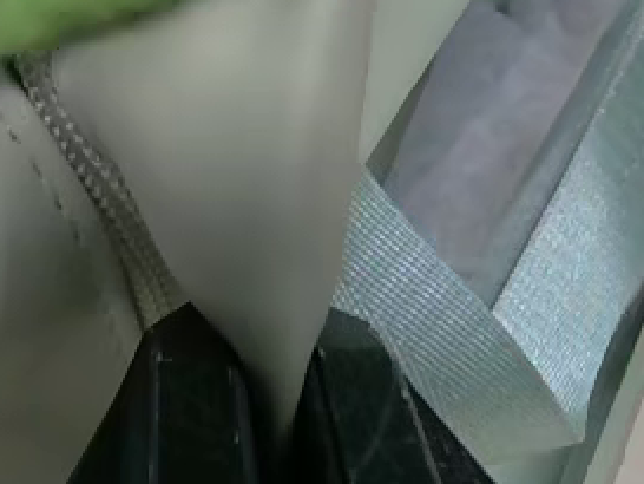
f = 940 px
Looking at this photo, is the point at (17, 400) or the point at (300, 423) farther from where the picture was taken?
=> point at (17, 400)
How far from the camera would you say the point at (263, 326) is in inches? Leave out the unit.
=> 3.0
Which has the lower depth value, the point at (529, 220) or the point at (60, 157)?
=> point at (60, 157)
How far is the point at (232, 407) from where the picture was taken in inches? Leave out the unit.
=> 2.7
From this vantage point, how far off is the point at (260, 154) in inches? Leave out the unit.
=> 2.9
